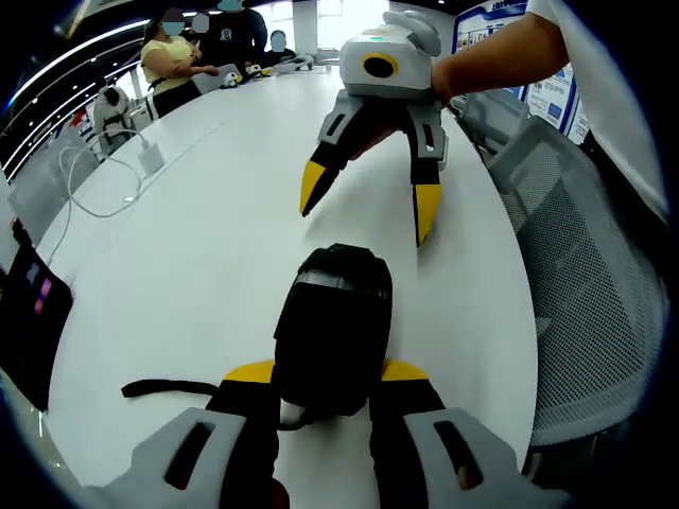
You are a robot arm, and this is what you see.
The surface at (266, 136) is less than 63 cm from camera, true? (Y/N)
Y
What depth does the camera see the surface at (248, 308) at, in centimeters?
17.2 cm
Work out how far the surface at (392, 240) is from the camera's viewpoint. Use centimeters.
21.4 cm
